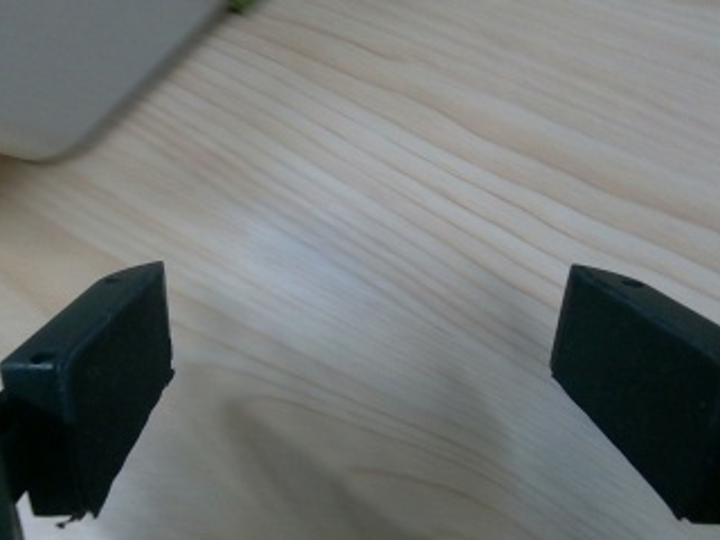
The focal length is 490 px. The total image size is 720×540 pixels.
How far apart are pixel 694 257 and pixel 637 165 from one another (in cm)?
3.4

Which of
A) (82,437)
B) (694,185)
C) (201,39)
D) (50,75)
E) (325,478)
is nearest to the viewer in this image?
(82,437)

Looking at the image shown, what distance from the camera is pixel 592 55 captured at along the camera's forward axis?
18.5 cm

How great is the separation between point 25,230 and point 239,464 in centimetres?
9.4

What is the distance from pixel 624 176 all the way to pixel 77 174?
169mm

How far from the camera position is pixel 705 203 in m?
0.154

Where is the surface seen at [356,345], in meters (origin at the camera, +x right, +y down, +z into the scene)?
(-0.001, 0.019, 0.125)

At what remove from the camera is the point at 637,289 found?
3.20 inches

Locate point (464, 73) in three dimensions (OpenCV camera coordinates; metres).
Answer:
(0.037, -0.070, 0.177)

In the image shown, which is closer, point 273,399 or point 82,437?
point 82,437

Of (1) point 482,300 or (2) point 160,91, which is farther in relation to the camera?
(2) point 160,91

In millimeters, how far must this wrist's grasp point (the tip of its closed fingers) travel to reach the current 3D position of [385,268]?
26

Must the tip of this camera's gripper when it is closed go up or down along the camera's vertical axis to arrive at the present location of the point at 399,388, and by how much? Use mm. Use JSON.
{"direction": "down", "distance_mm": 22}

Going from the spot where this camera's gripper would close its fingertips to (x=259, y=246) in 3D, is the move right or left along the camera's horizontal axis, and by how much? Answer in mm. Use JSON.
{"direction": "left", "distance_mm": 26}

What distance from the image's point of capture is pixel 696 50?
188 millimetres

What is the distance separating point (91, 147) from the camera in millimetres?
151

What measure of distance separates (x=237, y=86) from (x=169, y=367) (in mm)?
116

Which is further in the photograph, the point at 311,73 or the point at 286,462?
the point at 311,73

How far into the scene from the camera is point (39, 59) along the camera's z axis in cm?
12.5

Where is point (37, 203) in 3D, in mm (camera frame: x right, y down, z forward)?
(-98, -20, 139)

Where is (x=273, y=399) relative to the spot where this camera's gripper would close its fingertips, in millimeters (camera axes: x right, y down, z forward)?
(-19, 25, 4)

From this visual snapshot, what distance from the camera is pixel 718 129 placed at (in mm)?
169

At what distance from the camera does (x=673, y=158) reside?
16.2 centimetres

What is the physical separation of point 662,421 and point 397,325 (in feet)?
0.218

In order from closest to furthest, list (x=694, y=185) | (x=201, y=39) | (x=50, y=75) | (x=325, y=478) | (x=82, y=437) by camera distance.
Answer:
(x=82, y=437)
(x=325, y=478)
(x=50, y=75)
(x=694, y=185)
(x=201, y=39)

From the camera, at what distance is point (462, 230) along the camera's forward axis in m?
0.144

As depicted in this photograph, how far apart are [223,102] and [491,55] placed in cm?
9.8
